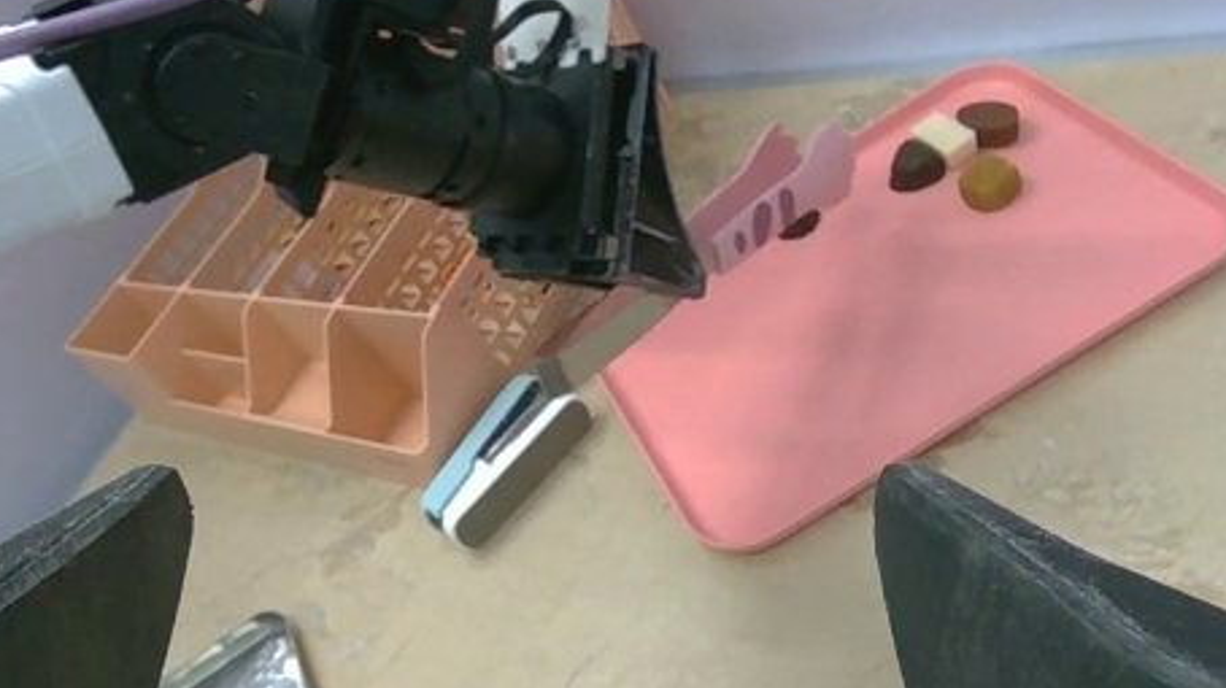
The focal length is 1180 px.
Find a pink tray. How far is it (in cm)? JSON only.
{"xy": [895, 319], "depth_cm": 61.2}
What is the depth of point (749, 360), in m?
0.643
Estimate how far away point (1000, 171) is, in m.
0.627
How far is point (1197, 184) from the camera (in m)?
0.571
